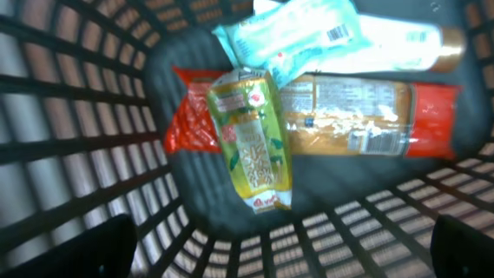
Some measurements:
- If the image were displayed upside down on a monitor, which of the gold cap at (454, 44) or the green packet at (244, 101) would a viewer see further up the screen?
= the green packet
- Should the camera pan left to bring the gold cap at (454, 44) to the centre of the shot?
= no
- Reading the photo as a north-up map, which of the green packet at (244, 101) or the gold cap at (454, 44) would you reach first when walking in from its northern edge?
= the gold cap
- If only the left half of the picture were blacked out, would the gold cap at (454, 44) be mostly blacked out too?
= no
